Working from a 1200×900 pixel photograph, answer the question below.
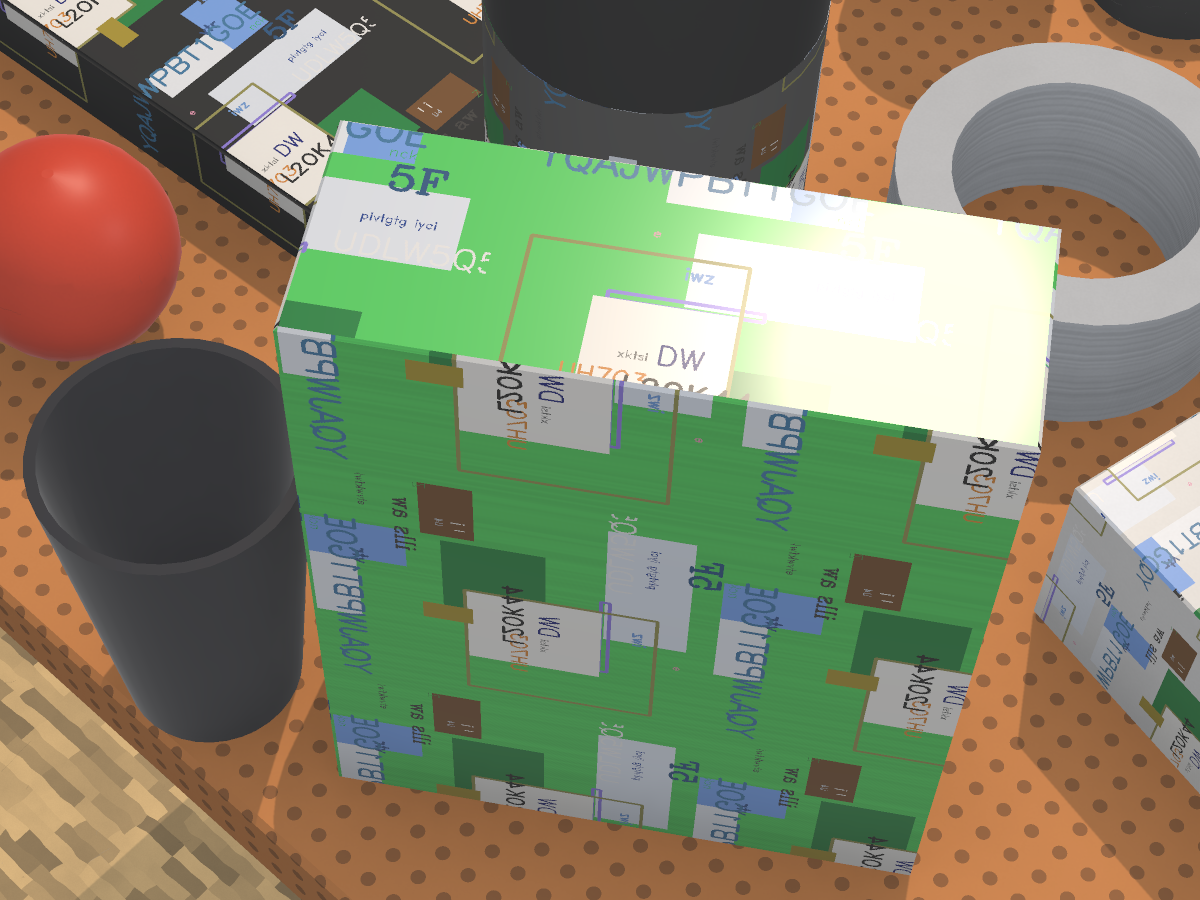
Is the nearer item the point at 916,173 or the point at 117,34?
the point at 916,173

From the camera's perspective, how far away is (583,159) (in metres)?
0.515

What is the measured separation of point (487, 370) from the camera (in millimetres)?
487

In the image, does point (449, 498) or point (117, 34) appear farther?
point (117, 34)

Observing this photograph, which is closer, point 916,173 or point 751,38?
point 751,38

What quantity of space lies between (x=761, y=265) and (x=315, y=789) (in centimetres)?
22.9

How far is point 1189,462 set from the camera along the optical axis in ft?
2.101

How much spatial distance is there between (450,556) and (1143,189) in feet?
1.023

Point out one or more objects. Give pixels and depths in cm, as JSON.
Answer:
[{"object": "cup", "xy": [177, 494], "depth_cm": 64.7}]

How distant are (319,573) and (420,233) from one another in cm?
10.1

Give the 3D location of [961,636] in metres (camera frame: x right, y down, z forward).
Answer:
(0.080, 0.041, 0.538)

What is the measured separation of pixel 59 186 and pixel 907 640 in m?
0.287

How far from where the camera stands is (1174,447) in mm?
643

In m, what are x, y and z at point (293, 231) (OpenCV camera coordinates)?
(-0.094, -0.067, 0.744)

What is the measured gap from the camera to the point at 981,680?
0.676 m

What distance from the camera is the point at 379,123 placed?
2.454 ft

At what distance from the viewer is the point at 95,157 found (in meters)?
0.693

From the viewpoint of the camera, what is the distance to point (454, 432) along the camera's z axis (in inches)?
19.97
